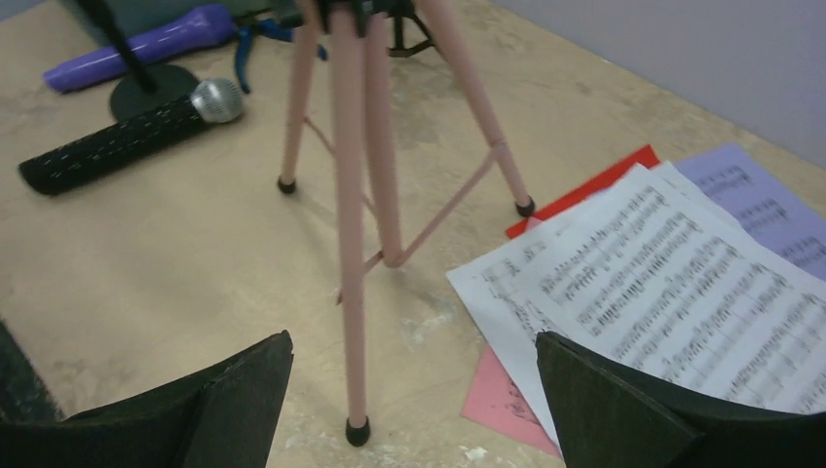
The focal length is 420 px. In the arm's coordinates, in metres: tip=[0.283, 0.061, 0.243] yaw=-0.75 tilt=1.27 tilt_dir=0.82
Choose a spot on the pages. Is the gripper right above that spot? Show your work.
Pages: at (672, 292)
Where the gripper would land: (416, 429)
Error right in the picture ≈ 0.243 m
Error up in the picture ≈ 0.115 m
Picture right, in the arm's axes = (cos(yaw), sin(yaw)) = (cos(-0.75), sin(-0.75)) = (0.732, -0.682)
Picture up, in the arm's axes = (-sin(yaw), cos(yaw)) = (0.682, 0.732)
Move = error right · picture right + error up · picture up = 0.243 · (0.732, -0.682) + 0.115 · (0.682, 0.732) = (0.256, -0.082) m
Target = tip + move = (0.283, 0.061) + (0.256, -0.082) = (0.539, -0.021) m
Length of the move = √(0.256² + (-0.082)²) = 0.269 m
Lined up (within 0.02 m)? 0.269 ≥ 0.02, so no
